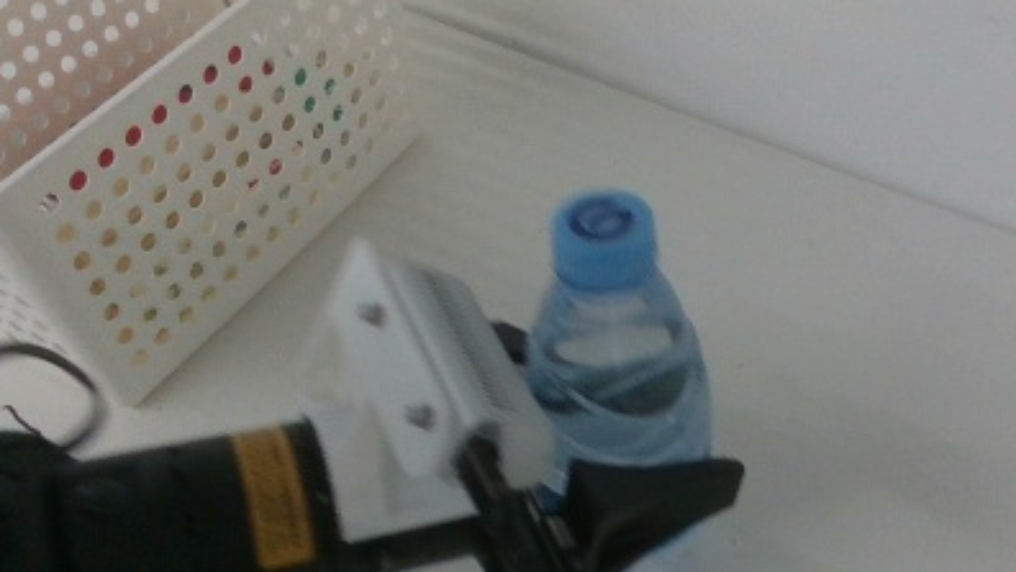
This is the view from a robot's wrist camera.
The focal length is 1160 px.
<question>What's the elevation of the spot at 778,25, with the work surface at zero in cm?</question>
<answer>~7.5cm</answer>
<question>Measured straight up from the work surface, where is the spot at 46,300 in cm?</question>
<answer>~8.3cm</answer>
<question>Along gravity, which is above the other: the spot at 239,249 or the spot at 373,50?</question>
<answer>the spot at 373,50</answer>
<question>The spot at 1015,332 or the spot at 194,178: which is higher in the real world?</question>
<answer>the spot at 194,178</answer>
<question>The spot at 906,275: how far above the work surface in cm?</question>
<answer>~0.0cm</answer>
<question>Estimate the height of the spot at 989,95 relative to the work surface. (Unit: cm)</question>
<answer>~7.3cm</answer>
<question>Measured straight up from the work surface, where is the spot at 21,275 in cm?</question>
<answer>~10.1cm</answer>
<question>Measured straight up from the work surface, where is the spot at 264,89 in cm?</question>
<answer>~9.9cm</answer>
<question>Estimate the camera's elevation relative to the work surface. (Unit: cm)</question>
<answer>~40.8cm</answer>
